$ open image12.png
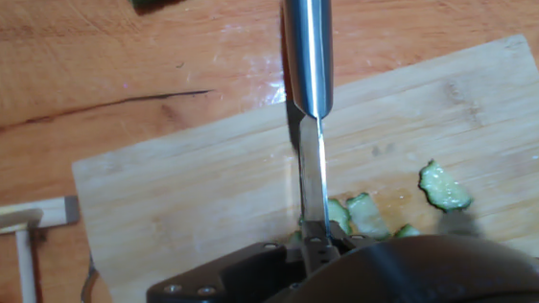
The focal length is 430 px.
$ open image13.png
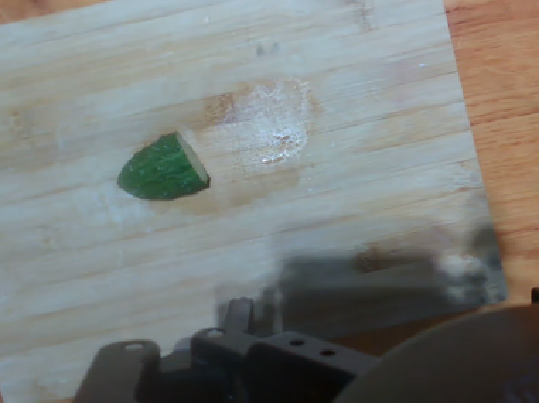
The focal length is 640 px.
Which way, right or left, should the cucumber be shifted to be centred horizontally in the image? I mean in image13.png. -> right
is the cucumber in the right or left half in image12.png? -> right
